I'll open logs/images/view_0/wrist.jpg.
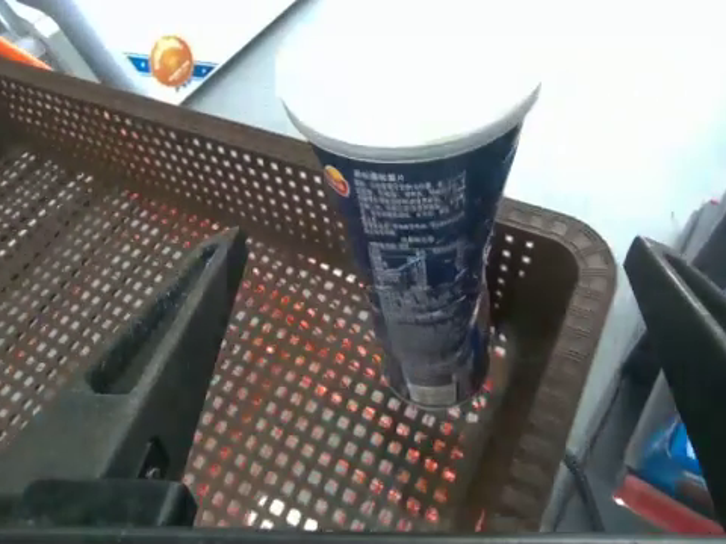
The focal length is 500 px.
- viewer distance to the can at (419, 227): 6 inches
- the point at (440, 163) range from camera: 5 inches
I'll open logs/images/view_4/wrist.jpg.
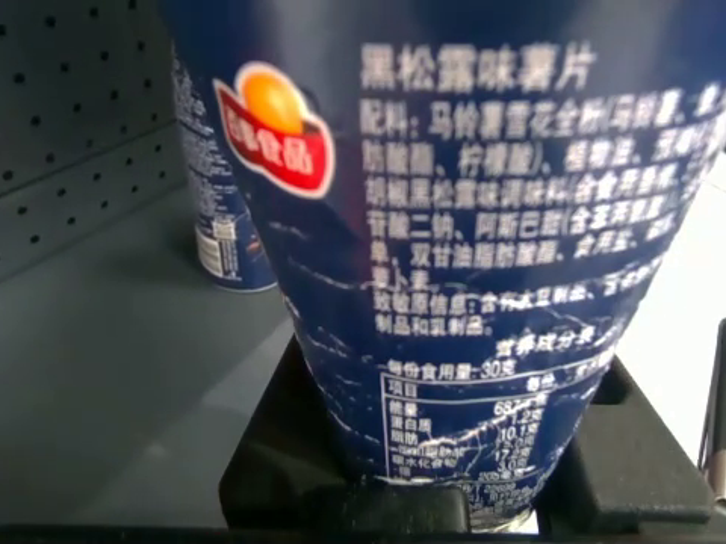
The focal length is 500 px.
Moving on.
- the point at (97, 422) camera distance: 10 inches
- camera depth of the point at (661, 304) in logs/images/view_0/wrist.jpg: 4 inches
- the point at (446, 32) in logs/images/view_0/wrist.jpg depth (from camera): 6 inches
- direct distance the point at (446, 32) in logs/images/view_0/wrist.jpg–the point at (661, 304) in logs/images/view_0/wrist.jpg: 4 inches
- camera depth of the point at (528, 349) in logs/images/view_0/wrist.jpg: 11 inches
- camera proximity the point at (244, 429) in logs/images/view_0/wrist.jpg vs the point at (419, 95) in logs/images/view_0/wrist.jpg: the point at (419, 95) in logs/images/view_0/wrist.jpg
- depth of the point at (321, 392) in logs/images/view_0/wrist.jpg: 12 inches
